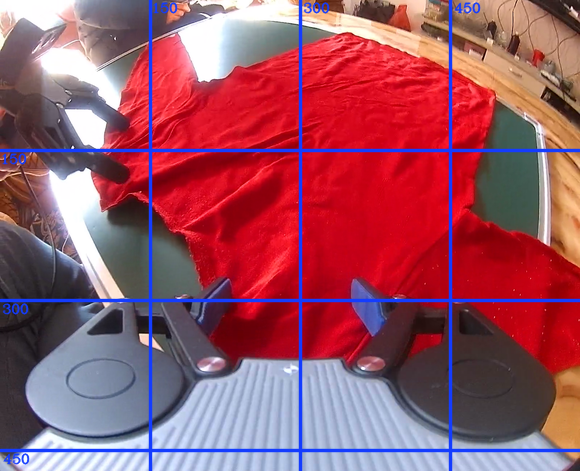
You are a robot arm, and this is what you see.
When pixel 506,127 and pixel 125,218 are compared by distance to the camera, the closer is pixel 125,218.
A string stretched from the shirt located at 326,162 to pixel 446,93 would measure 0.261 m.
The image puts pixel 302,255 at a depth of 0.170 m.
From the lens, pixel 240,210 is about 0.192 m away.
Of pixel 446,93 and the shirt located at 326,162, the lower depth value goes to the shirt located at 326,162.
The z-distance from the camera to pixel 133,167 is 0.220 m.
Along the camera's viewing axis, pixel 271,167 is 0.215 m out.
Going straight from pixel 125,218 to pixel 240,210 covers 0.102 m.
